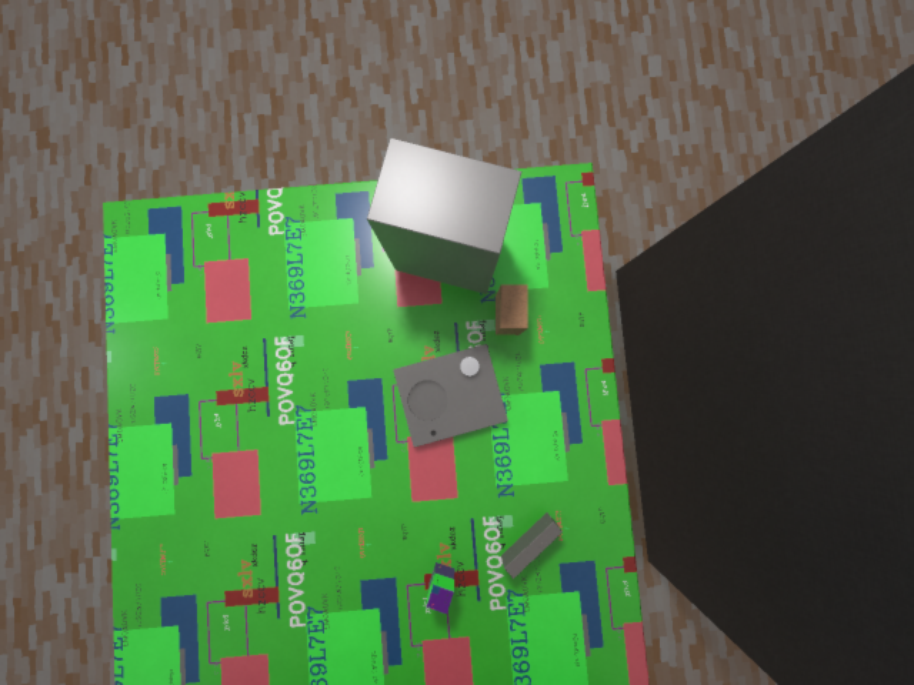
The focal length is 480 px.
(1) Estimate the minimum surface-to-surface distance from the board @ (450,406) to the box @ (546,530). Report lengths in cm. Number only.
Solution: 13
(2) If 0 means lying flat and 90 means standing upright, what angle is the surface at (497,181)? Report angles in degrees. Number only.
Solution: 0
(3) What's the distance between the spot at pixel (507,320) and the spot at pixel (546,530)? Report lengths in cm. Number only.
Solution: 25
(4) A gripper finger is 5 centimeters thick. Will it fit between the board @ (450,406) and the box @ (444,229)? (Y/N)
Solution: Y
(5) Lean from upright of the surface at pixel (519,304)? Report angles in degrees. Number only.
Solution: 90
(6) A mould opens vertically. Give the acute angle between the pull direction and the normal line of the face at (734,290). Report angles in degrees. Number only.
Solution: 90
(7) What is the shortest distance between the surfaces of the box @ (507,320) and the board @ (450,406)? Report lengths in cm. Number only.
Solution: 2
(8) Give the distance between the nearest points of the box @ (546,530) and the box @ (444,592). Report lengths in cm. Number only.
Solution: 6
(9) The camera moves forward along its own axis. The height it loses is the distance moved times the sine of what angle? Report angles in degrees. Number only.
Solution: 85
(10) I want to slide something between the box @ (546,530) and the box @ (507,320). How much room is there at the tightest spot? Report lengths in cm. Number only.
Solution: 23
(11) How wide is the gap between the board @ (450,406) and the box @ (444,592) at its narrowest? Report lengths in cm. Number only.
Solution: 15
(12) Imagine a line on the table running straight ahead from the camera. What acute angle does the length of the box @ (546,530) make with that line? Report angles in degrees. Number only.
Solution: 49
